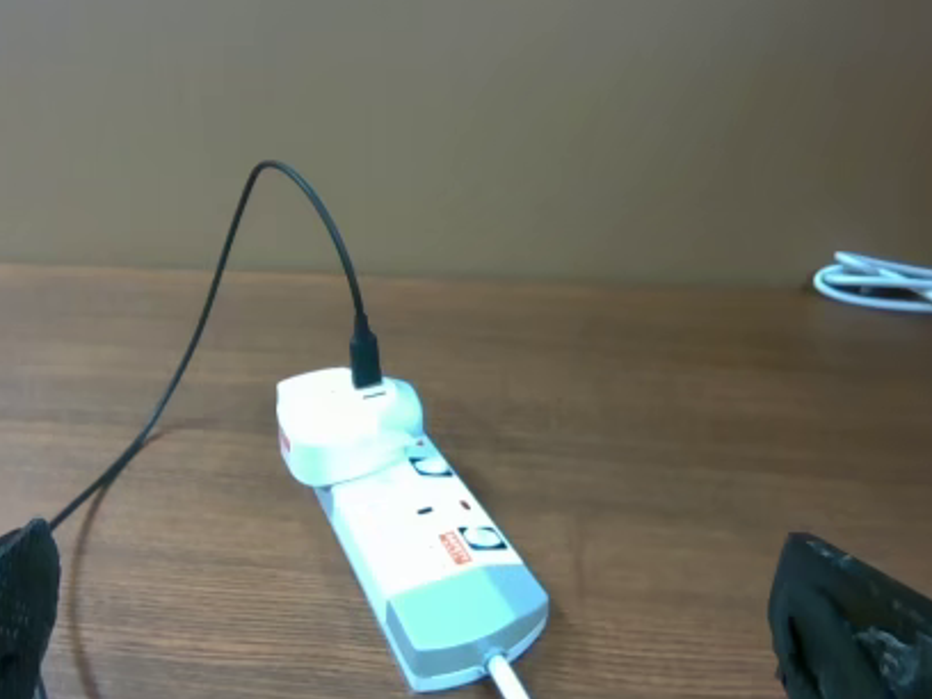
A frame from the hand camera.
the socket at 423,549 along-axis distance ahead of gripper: 17.2 centimeters
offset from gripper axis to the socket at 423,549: right by 0.3 centimeters; down by 16.0 centimeters
